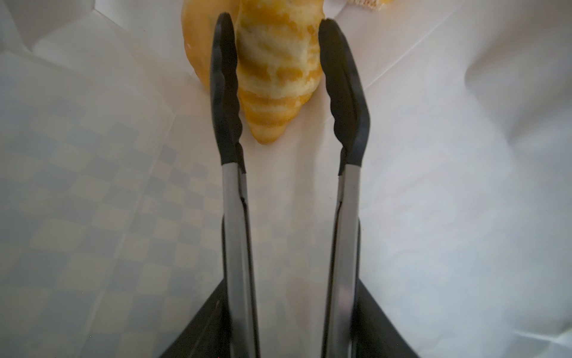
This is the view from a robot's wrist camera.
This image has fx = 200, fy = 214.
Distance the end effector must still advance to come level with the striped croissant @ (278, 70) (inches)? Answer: 3.5 inches forward.
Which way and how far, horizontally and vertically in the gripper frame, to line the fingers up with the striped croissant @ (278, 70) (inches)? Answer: 0.2 inches left, then 3.4 inches up.
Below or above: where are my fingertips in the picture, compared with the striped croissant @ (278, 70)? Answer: Below.
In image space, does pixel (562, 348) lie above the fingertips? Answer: No.
